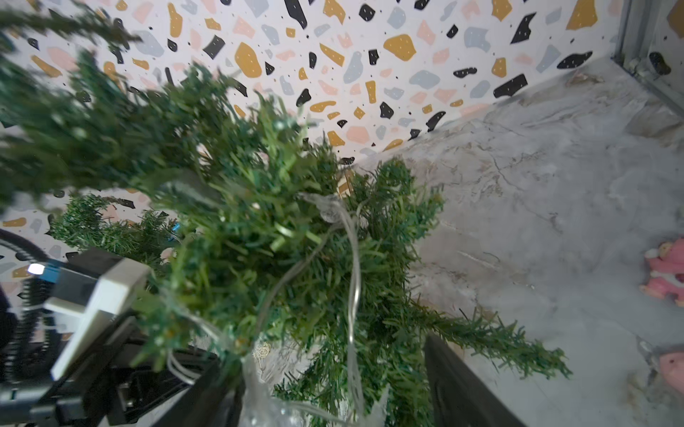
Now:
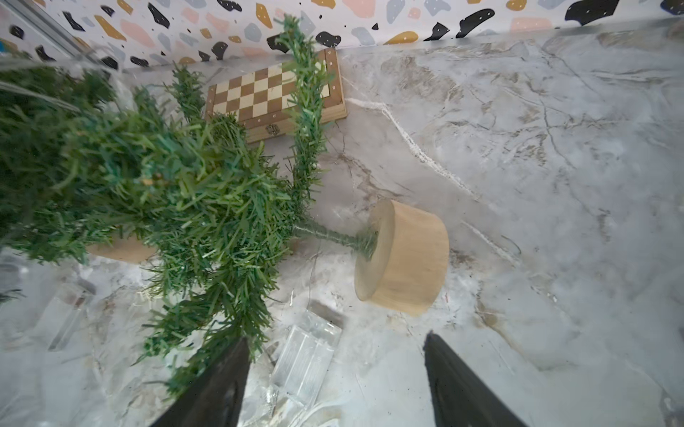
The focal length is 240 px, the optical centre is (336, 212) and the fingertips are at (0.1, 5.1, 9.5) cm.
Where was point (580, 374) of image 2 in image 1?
[565, 339]
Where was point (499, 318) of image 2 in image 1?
[494, 312]
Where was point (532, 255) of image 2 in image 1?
[508, 260]
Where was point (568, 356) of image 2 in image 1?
[552, 327]
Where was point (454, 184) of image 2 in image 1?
[443, 226]
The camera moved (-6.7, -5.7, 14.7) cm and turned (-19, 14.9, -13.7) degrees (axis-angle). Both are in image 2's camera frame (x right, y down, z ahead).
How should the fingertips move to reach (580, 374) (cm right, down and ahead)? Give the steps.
Same point in image 1: (565, 339)
Lens distortion: small
Without the rotation = (565, 339) rotated by (19, -14.9, 13.7) degrees = (433, 268)
Shift in x = 433 − 580 = -147 px
Pixels from centre = 433 − 336 = 97 px
Depth = (focal length × move right − pixels from centre × move ahead) ÷ shift = (240 × (-6.7) − 97 × 14.7) ÷ (-147) = (-1608 − 1425.9) ÷ (-147) = -3033.9 ÷ (-147) = 20.6 cm
Right of the camera ≈ 21.0 cm
Down from the camera ≈ 13.0 cm
From the fingertips = (right, down, depth) − fingertips = (21.0, 13.0, 20.6) − (0.1, 5.1, 9.5) = (20.9, 7.9, 11.1) cm
Would closing now pinch that exact spot? no
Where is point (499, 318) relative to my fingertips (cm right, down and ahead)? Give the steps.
Same point in image 1: (494, 312)
Lens distortion: small
Without the rotation = (494, 312) rotated by (19, -14.9, 13.7) degrees = (394, 243)
Shift in x = 394 − 499 = -105 px
Pixels from centre = 394 − 336 = 58 px
Depth = (focal length × move right − pixels from centre × move ahead) ÷ shift = (240 × (-6.7) − 58 × 14.7) ÷ (-105) = (-1608 − 852.6) ÷ (-105) = -2460.6 ÷ (-105) = 23.4 cm
Right of the camera ≈ 15.9 cm
Down from the camera ≈ 9.7 cm
From the fingertips = (right, down, depth) − fingertips = (15.9, 9.7, 23.4) − (0.1, 5.1, 9.5) = (15.8, 4.6, 13.9) cm
Would closing now pinch that exact spot? no
